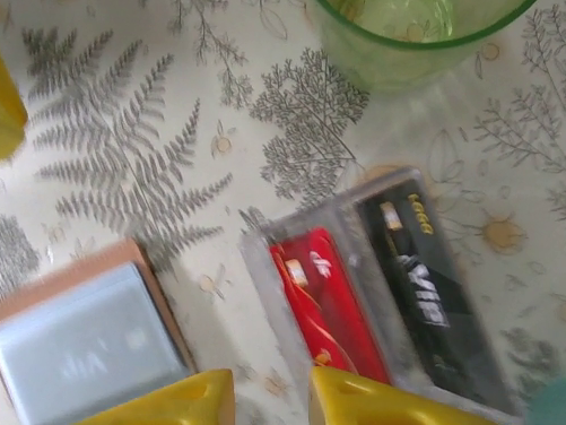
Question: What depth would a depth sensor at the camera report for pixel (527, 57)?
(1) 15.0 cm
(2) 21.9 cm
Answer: 2

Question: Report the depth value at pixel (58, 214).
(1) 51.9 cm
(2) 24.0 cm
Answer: 2

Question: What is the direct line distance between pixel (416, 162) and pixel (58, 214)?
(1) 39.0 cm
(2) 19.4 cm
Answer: 2

